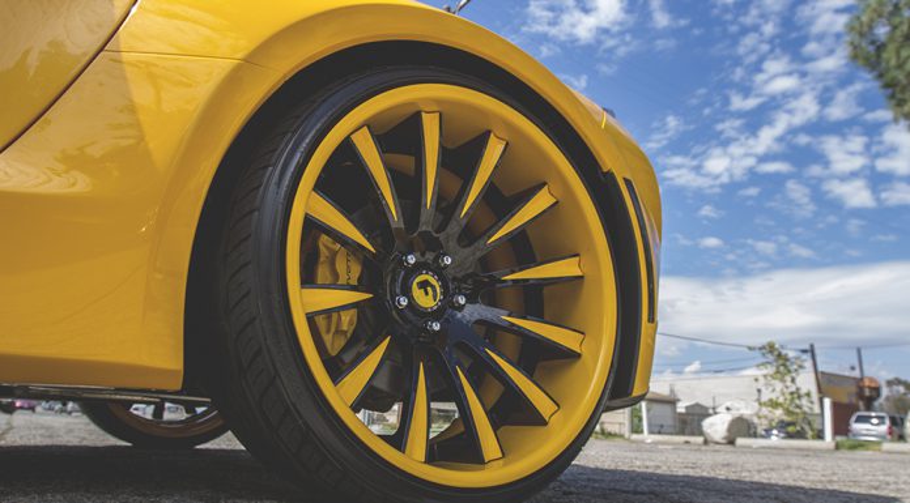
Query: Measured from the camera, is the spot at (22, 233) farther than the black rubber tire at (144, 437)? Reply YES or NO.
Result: NO
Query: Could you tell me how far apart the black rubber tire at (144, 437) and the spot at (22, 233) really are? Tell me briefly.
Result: Best guess: 219 centimeters.
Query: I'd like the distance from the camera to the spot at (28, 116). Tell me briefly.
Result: The depth is 165 centimeters.
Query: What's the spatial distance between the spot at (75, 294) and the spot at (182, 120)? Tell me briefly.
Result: It's about 35 centimeters.
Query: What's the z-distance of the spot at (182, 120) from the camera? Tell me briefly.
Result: Roughly 171 centimeters.
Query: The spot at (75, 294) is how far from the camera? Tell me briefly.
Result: That's 163 centimeters.
